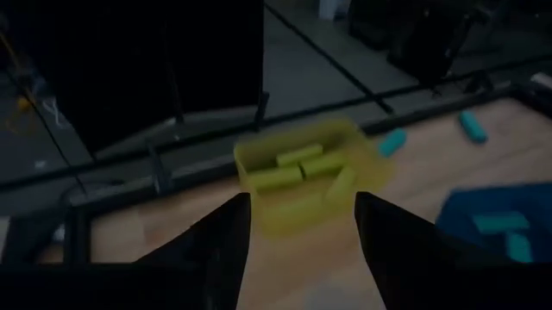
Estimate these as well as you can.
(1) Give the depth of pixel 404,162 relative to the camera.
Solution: Roughly 0.463 m.
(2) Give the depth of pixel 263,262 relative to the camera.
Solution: Roughly 0.327 m.
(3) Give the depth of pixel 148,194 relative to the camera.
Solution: Roughly 0.363 m.
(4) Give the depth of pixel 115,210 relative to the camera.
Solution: Roughly 0.358 m.
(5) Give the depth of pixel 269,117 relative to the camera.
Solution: Roughly 1.900 m.
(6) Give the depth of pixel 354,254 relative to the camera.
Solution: Roughly 0.341 m.
